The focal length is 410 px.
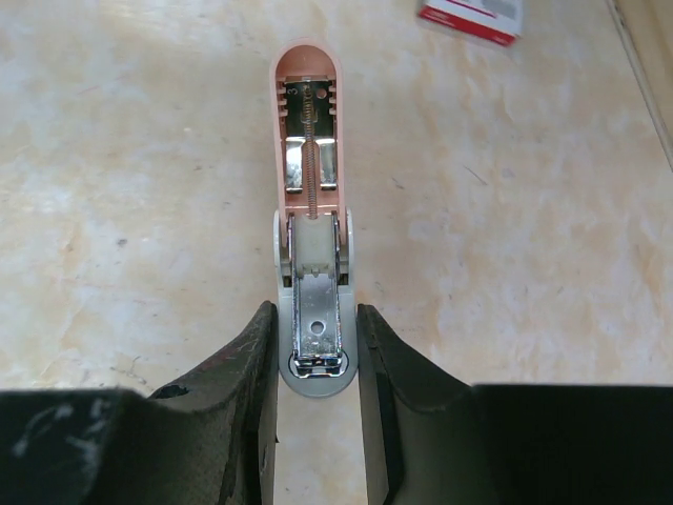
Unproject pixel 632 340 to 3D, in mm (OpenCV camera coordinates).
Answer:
(225, 64, 310)

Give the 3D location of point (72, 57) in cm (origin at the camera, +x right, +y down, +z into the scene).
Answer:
(-12.0, -9.0, 18.5)

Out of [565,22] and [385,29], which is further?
[565,22]

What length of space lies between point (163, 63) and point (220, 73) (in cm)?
2.7

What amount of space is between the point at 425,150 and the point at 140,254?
6.59 inches

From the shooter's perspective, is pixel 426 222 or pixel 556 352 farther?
pixel 556 352

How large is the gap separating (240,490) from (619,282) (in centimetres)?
32.8

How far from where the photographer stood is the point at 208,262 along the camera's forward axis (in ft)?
0.677

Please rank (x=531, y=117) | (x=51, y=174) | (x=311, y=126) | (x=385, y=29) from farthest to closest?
(x=531, y=117) > (x=385, y=29) > (x=51, y=174) > (x=311, y=126)

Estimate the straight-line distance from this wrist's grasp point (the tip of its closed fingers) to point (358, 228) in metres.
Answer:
0.093

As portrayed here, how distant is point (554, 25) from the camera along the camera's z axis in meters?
0.278

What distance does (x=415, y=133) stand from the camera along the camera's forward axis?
244 millimetres

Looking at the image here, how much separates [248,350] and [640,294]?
33.3cm

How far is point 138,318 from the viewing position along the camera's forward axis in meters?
0.196

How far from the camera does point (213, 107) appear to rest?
0.675 feet

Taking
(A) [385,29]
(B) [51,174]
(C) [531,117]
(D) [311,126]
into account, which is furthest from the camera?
(C) [531,117]

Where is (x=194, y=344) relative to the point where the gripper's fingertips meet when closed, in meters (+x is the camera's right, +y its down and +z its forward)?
(-0.067, 0.024, 0.056)

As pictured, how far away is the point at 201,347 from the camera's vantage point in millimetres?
206

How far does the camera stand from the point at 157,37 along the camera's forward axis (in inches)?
7.72

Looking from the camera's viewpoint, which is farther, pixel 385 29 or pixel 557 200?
pixel 557 200

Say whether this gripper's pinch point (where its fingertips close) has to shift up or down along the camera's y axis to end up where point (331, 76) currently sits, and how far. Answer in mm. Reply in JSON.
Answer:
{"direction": "up", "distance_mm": 73}

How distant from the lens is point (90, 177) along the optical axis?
188 mm

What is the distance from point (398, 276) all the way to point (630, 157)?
213 millimetres

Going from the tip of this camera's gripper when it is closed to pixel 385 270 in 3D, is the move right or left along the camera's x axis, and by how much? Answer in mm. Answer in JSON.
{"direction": "right", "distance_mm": 32}

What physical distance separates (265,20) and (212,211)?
104 mm

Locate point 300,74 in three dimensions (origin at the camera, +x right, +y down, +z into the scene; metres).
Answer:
(-0.011, -0.054, 0.121)

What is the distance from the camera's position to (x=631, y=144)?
12.02 inches
